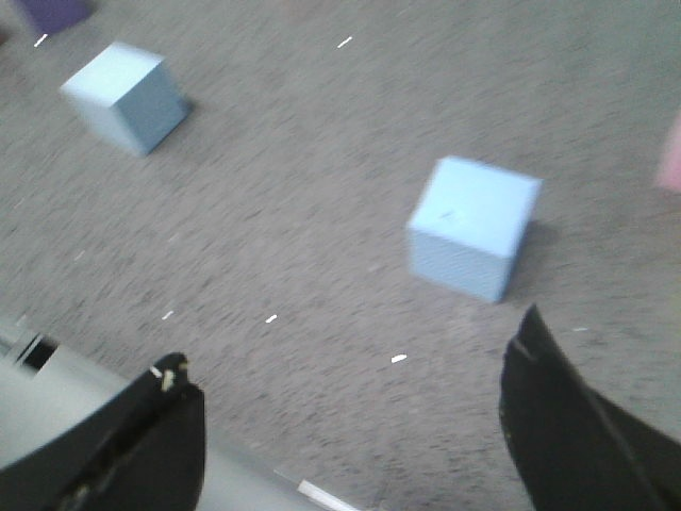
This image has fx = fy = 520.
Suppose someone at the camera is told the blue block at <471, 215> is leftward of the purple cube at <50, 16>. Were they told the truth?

no

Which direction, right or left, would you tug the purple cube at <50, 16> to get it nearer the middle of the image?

right

